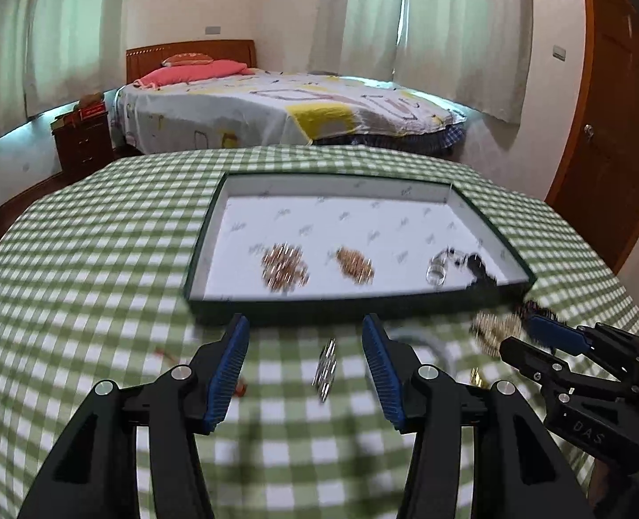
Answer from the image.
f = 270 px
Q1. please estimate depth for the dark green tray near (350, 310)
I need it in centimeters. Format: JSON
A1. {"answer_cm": 19.3}

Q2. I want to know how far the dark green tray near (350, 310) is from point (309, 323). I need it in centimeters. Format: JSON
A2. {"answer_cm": 3.2}

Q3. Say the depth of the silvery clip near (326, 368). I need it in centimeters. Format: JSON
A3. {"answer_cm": 17.6}

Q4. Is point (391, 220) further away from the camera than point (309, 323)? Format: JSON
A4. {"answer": true}

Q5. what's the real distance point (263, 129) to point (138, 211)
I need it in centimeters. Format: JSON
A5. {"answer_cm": 39.7}

